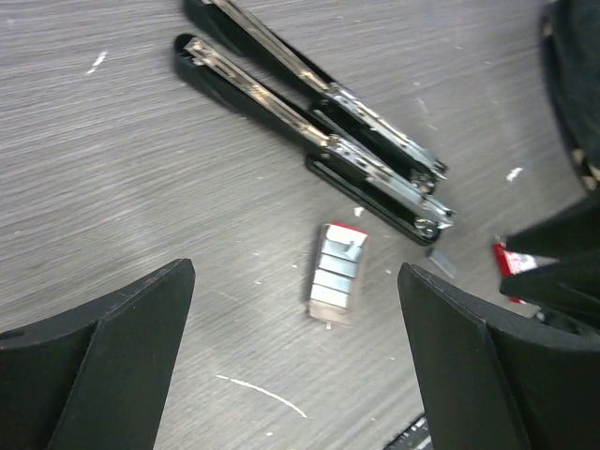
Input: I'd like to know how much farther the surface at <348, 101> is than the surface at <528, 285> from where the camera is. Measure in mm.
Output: 75 mm
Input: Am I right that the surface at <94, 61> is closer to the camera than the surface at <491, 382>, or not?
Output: no
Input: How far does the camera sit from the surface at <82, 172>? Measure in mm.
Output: 252 mm
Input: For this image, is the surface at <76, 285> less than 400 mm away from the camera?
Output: yes
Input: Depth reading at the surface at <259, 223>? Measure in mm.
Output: 299 mm
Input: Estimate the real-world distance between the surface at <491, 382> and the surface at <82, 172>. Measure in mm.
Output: 268 mm
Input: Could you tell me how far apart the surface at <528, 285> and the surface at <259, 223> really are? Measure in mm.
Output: 199 mm
